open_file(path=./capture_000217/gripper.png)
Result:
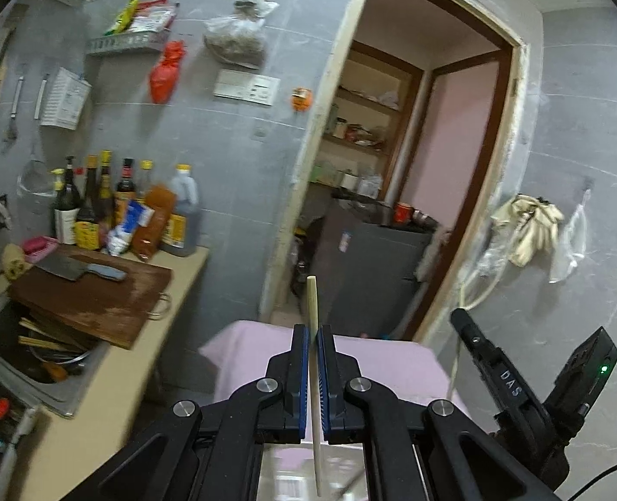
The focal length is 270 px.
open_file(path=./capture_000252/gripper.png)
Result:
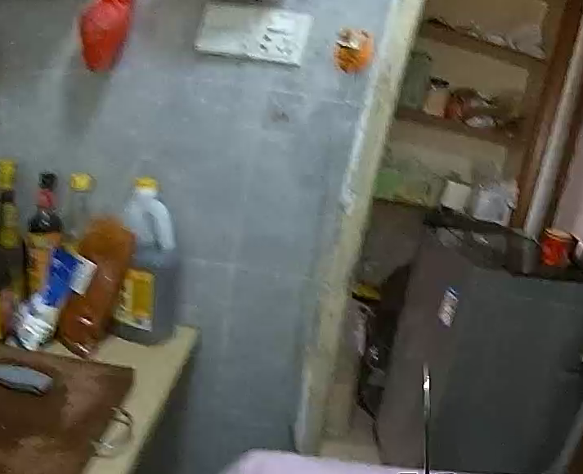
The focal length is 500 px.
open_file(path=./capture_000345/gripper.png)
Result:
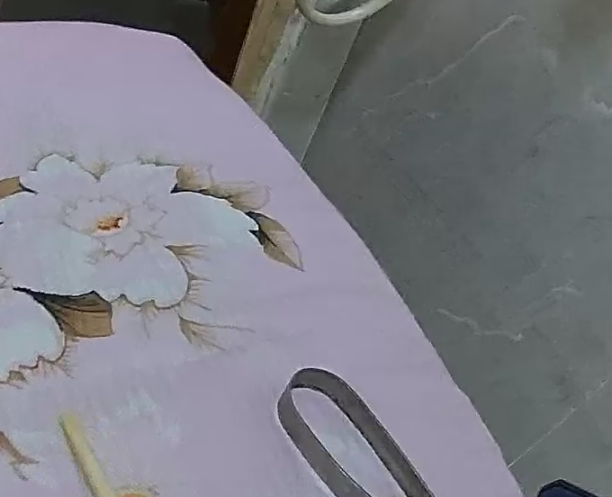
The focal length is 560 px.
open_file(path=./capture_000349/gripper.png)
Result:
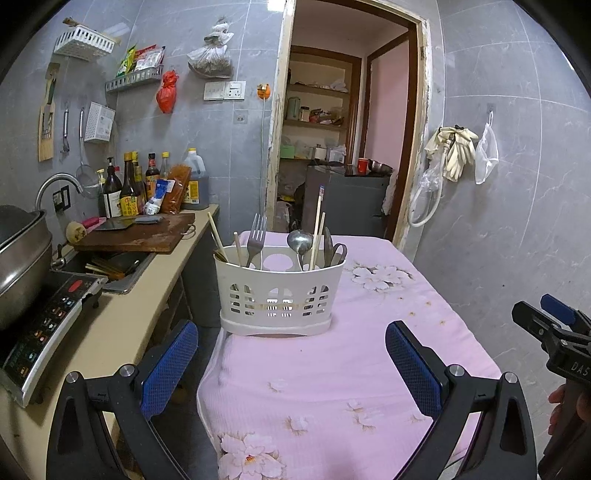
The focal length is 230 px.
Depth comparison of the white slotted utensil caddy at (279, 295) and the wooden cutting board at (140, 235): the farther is the wooden cutting board.
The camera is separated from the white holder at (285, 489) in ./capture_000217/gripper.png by 9 inches.
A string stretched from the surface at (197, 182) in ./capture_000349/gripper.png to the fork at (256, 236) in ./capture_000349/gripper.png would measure 24 inches.
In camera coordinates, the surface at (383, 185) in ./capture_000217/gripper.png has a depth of 79 inches.
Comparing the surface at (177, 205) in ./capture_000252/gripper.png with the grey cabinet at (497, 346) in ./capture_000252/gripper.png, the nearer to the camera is the surface at (177, 205) in ./capture_000252/gripper.png.
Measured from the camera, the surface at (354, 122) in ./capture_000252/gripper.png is 32 inches away.
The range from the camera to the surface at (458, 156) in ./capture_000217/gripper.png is 51 inches.
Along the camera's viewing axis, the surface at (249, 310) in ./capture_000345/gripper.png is 7 inches out.
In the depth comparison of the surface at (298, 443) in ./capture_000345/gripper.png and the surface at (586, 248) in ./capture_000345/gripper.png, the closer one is the surface at (298, 443) in ./capture_000345/gripper.png.
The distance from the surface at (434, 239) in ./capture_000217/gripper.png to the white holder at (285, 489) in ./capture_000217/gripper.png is 53 inches.
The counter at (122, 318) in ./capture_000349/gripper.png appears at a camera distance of 12 inches.
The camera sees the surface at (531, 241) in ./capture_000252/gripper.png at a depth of 65 inches.
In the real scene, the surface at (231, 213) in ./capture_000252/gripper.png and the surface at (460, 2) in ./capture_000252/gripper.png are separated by 67 inches, point to point.
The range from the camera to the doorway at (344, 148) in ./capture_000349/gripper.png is 78 inches.
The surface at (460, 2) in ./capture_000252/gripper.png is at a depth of 78 inches.
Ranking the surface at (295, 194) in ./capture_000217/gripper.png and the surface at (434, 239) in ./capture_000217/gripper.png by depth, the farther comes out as the surface at (434, 239) in ./capture_000217/gripper.png.
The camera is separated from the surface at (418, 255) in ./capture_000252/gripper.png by 66 inches.
